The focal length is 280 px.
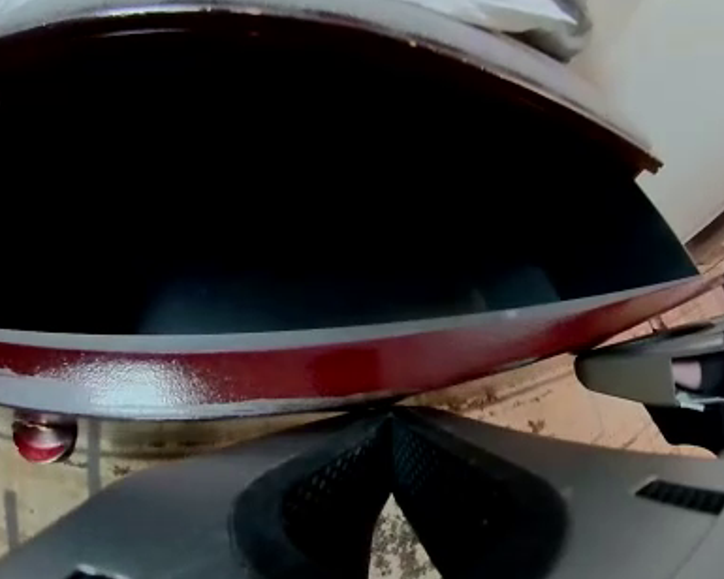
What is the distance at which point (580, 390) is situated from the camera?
0.581 m

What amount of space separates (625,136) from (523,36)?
27.4 centimetres

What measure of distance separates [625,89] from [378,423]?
126.0 centimetres

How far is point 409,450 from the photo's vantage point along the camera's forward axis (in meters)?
0.090

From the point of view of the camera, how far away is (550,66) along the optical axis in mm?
273

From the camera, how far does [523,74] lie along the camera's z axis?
21.2cm

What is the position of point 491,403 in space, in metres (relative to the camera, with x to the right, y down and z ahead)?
(0.254, 0.232, 0.518)

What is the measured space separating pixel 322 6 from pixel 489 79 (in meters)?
0.155

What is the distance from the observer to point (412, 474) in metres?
0.088

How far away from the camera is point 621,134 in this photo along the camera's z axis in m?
0.265

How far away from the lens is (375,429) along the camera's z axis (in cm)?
9.2

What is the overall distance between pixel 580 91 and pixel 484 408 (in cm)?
55.9

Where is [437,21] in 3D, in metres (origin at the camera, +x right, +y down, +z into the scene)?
(0.068, -0.256, 0.199)

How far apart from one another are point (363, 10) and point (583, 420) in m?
0.847

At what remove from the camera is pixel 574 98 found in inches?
9.41

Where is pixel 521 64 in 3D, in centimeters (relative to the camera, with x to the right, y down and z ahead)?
(16.1, -23.0, 21.4)

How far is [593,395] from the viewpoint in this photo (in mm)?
581
